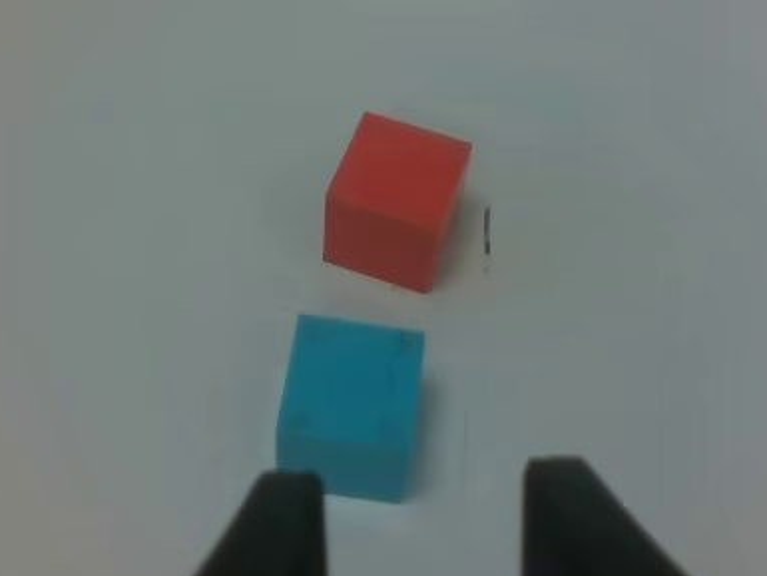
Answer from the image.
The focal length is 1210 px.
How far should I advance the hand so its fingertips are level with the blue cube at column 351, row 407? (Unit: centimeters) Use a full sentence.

For the fingertips to be even with the blue cube at column 351, row 407, the arm must advance 21.0 centimeters.

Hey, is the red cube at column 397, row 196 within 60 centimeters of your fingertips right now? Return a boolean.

true

